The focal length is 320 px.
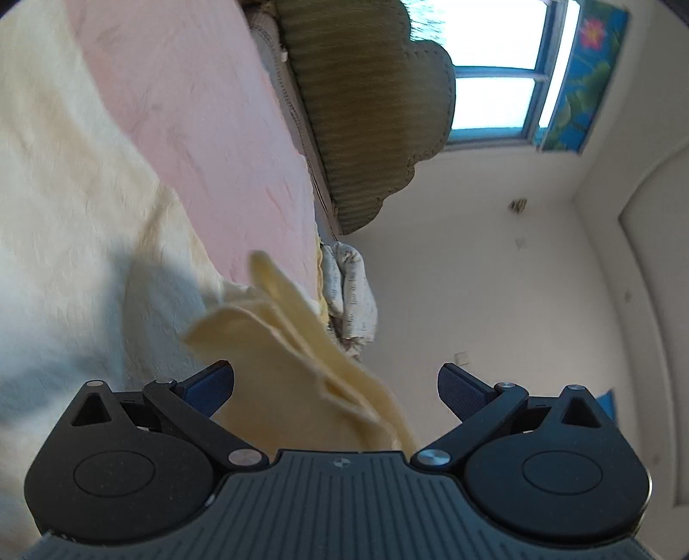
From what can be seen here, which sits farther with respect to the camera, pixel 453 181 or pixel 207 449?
pixel 453 181

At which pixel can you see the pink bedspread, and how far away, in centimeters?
[206,129], 30.4 centimeters

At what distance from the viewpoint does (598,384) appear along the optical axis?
6.216ft

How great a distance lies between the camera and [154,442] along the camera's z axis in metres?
0.060

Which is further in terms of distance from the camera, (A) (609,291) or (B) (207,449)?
(A) (609,291)

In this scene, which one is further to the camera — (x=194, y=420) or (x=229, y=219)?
(x=229, y=219)

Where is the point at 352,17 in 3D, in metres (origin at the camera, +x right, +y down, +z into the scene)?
(0.057, -1.200, 1.039)

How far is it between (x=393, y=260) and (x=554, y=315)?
1.434m

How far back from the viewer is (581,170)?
2.043 m

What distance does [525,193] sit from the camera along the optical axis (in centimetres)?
235.7

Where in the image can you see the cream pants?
[64, 215]

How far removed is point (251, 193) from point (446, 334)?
214.4cm

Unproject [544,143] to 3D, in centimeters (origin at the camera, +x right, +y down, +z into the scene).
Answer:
(148.3, -106.1, 180.5)

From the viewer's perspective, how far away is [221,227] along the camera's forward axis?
325mm

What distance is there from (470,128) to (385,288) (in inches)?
54.27

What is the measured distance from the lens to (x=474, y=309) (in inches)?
91.89

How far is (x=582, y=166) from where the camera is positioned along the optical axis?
2.004 metres

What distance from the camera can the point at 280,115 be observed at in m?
0.660

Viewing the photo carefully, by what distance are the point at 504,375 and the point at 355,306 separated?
63.22 inches
